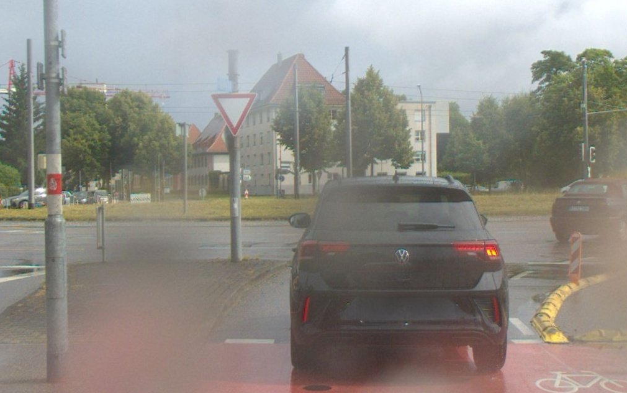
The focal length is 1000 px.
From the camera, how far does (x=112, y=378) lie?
798 centimetres

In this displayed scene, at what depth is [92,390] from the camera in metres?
7.43

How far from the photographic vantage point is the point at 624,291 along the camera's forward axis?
45.5ft

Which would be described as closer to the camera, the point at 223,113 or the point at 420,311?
the point at 420,311

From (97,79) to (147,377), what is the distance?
2257mm

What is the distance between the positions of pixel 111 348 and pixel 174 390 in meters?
2.06

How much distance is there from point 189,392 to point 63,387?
99cm

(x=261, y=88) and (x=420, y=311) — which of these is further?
(x=261, y=88)

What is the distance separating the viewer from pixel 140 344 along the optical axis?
947cm

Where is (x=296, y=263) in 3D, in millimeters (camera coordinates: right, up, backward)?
(-126, -482, -7588)

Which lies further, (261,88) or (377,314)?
(261,88)

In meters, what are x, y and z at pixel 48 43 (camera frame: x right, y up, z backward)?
(-2.06, 1.13, -7.81)

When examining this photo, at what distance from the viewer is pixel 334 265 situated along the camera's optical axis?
7610mm

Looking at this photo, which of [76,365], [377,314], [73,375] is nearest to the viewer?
[377,314]

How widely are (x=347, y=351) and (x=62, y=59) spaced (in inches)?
120

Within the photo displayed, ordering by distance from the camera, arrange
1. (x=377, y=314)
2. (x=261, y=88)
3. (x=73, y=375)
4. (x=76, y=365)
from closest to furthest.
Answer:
(x=377, y=314)
(x=73, y=375)
(x=76, y=365)
(x=261, y=88)

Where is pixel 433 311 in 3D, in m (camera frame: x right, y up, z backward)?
(0.90, -0.82, -7.51)

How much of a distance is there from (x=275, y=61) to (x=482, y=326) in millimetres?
11134

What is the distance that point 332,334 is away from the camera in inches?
297

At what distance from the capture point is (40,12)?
7.74m

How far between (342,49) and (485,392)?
37.4 feet

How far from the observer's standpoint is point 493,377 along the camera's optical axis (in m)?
7.52

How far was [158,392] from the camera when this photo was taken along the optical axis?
7360mm
